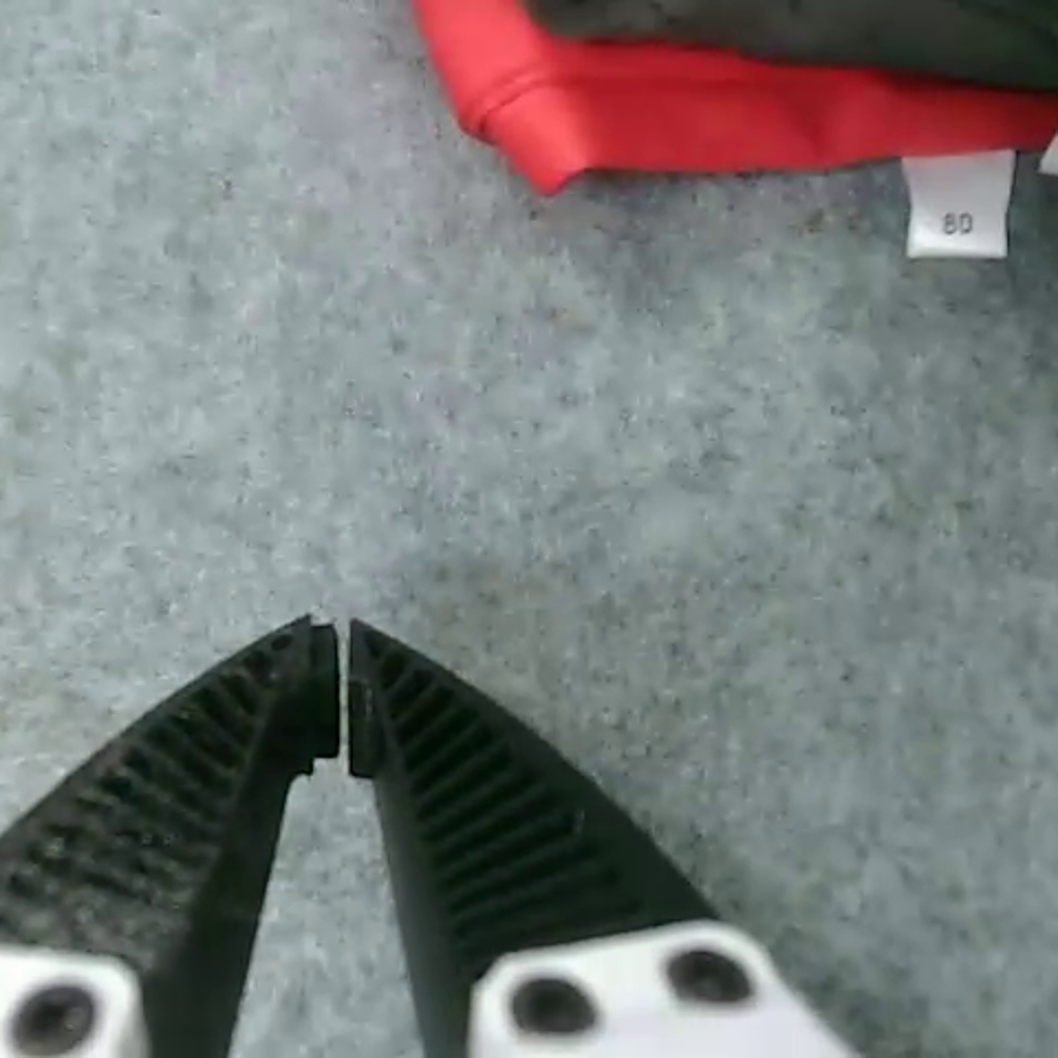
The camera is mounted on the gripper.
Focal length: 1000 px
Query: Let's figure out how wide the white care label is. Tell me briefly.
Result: 13 millimetres, roughly.
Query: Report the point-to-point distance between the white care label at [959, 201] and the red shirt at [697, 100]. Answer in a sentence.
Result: It's about 41 millimetres.
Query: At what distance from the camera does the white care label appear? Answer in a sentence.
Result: I'd estimate 137 millimetres.
